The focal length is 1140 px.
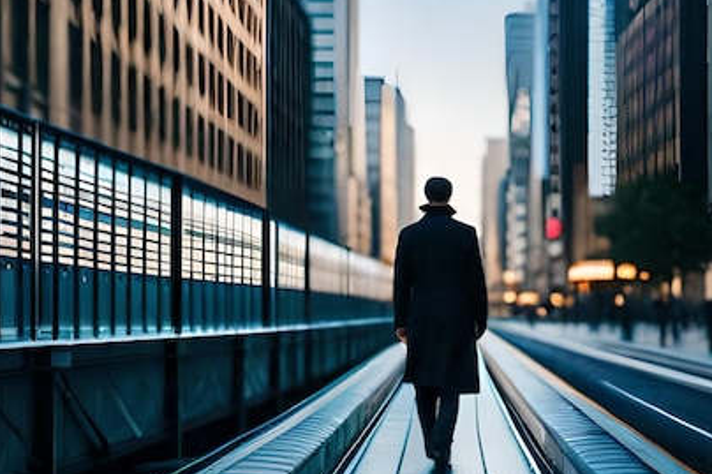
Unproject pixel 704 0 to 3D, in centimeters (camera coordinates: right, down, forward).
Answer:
(807, -547, 2670)

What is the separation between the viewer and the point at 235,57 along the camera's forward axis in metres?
26.8

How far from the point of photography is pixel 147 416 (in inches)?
435

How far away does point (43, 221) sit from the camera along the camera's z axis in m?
9.52

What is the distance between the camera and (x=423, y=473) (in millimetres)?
7720

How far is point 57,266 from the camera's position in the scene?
32.7 feet

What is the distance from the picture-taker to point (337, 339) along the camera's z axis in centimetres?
2857

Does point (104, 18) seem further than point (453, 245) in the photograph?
Yes

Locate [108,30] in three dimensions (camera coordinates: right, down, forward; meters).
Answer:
(-4.23, -3.52, 19.60)

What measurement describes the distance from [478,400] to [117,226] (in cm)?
564

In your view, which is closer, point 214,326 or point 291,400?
point 214,326

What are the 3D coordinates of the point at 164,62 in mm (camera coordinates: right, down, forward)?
(-3740, -3409, 22412)

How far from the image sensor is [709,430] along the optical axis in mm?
12150

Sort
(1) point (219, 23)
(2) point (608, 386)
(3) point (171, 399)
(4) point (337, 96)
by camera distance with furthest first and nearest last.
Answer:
1. (4) point (337, 96)
2. (1) point (219, 23)
3. (2) point (608, 386)
4. (3) point (171, 399)

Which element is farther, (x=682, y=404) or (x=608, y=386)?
(x=608, y=386)

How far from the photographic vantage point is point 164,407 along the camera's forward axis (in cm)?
1179

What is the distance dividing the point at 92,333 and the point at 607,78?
10.9 meters

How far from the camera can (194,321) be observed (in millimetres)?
14429

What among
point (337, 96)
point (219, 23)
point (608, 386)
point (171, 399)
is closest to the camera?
point (171, 399)

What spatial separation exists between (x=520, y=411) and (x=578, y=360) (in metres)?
15.1

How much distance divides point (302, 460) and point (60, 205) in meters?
3.85

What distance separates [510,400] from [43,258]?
7856 millimetres

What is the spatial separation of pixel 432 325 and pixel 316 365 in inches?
646
